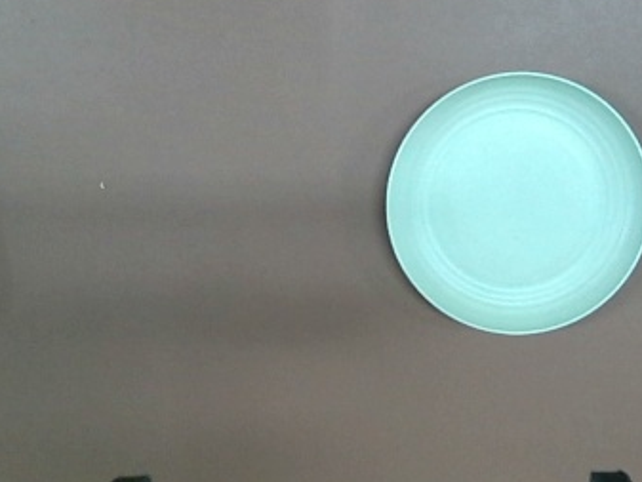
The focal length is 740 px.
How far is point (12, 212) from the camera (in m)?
0.668
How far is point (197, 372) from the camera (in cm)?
68.4
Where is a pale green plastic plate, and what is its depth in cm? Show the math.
Pixel: (521, 195)
Opposite edges: (520, 73), (520, 332)
Size in the image = 332 - 73 = 259 px
True size: about 22.1 cm
Depth = focal length * true size / size in the image = 740 * 22.1 / 259 = 63.1 cm
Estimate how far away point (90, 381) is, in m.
0.692
